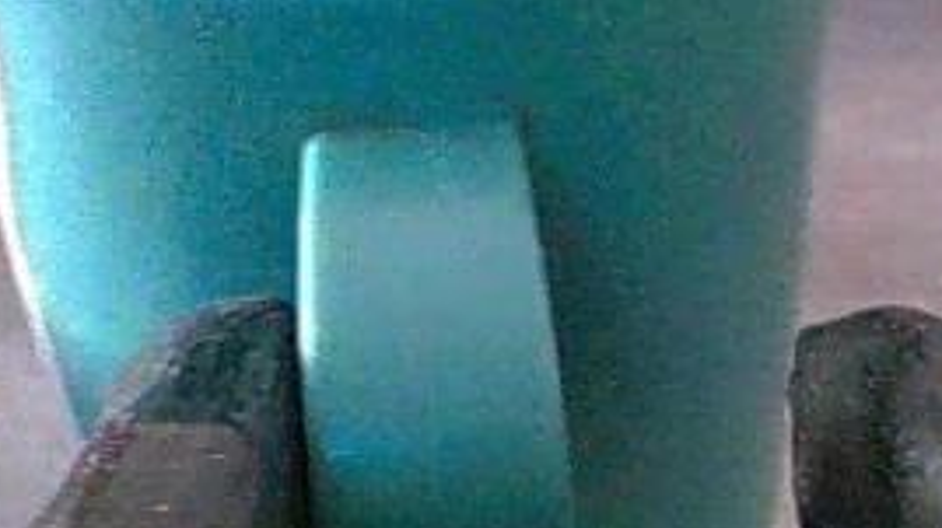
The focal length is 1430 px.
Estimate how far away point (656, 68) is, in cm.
10.9
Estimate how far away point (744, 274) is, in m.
0.13
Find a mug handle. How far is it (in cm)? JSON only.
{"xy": [428, 484], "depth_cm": 8.7}
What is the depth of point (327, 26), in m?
0.10
